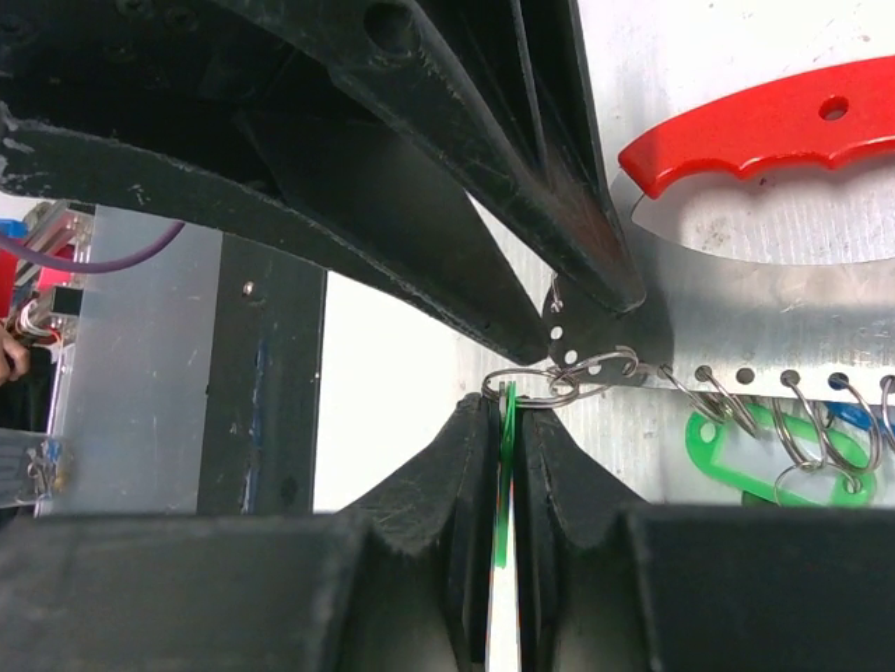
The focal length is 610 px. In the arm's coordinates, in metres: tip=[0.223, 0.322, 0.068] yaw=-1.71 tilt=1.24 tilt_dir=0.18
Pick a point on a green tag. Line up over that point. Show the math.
Green tag: pixel (705, 448)
Spot straight below the gripper: (626, 426)
Offset right in the picture: about 0.025 m
Offset up in the picture: about -0.008 m
Picture right, in the arm's axes = (cos(yaw), sin(yaw)) = (cos(-1.71), sin(-1.71)) = (-0.139, -0.990)
Picture up, in the arm's axes = (-sin(yaw), cos(yaw)) = (0.990, -0.139)
Move = offset right * picture right + offset up * picture up = 0.025 * (-0.139, -0.990) + (-0.008) * (0.990, -0.139) = (-0.011, -0.024) m
Goal = tip + move = (0.223, 0.322) + (-0.011, -0.024) = (0.212, 0.298) m
Length of the move = sqrt((-0.011)^2 + (-0.024)^2) = 0.026 m
Lined up already (within 0.02 m)? 0.026 >= 0.02, so no
